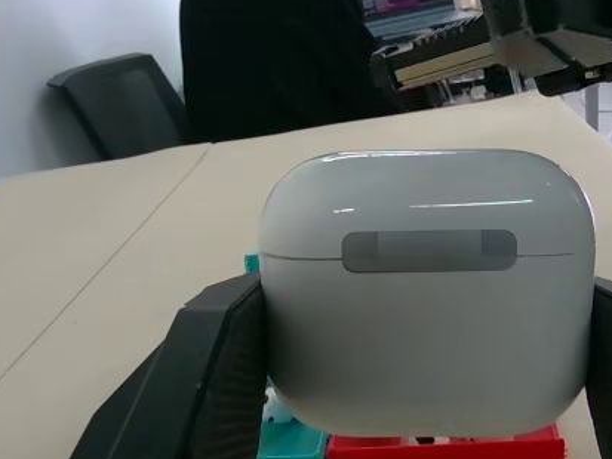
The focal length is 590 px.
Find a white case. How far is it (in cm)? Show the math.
Position in the image: (426, 276)
Opposite edges: (265, 293), (591, 293)
Span in the image = 591 - 265 = 326 px
Physical span ≈ 4.9 cm
Depth = focal length × physical span / span in the image = 590 × 4.9 / 326 = 8.9 cm
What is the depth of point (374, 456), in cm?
18.0
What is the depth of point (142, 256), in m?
0.468
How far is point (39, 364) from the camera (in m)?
0.343
